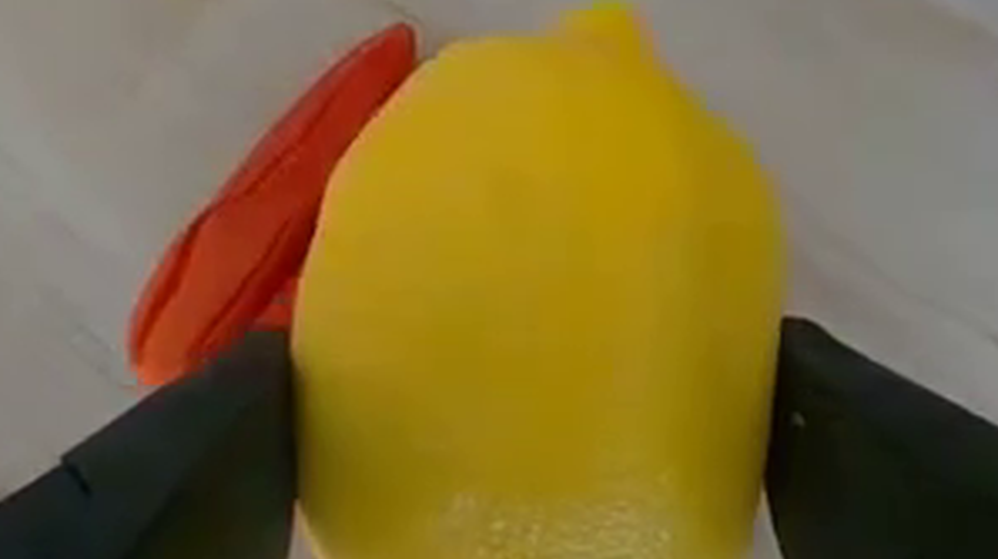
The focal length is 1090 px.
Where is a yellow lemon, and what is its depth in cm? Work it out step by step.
Position in the image: (547, 272)
Edge pixels: (291, 336), (766, 393)
Size in the image = √((766 - 291)² + (393 - 336)²) = 478 px
Actual size ≈ 4.2 cm
Distance from the camera = focal length × actual size / size in the image = 1090 × 4.2 / 478 = 9.6 cm
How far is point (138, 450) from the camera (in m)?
0.075
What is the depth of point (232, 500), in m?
0.079
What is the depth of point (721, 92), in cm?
14.1
